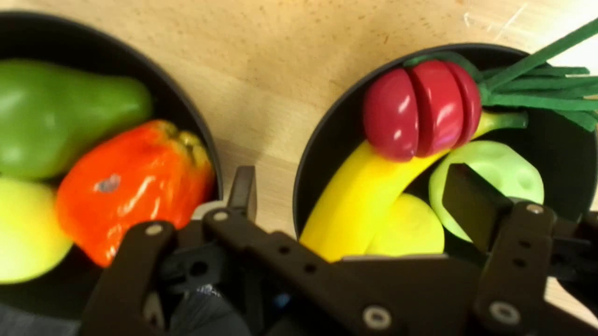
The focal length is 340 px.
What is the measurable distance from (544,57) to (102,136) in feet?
0.778

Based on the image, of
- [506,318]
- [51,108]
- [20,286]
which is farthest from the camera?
[20,286]

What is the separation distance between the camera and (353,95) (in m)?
0.186

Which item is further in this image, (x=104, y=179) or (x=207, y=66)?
(x=207, y=66)

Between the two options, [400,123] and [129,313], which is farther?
[400,123]

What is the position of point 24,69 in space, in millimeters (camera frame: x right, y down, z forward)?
(-140, -51, 175)

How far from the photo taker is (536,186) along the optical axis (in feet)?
0.669

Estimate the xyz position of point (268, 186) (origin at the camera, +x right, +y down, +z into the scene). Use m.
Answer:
(-0.023, 0.012, 0.258)

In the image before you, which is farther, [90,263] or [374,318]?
[90,263]

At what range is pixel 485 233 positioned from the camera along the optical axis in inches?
5.04

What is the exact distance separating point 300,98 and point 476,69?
0.109 meters

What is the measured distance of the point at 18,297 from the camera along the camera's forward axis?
0.694 feet

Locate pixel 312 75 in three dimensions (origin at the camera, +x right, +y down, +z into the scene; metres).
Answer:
(0.009, -0.065, 0.234)

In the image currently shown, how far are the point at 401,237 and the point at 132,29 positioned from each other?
22.4 centimetres

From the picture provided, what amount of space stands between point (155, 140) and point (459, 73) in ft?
0.545

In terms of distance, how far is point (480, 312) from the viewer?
68 mm

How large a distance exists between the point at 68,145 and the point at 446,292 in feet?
0.650

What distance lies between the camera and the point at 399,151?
189mm

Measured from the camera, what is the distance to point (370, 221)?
0.200 metres

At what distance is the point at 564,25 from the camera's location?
0.225m

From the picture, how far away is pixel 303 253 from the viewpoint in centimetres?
8.7

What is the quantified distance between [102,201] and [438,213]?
20.9cm

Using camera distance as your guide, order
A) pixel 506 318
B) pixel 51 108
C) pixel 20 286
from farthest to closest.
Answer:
pixel 20 286
pixel 51 108
pixel 506 318
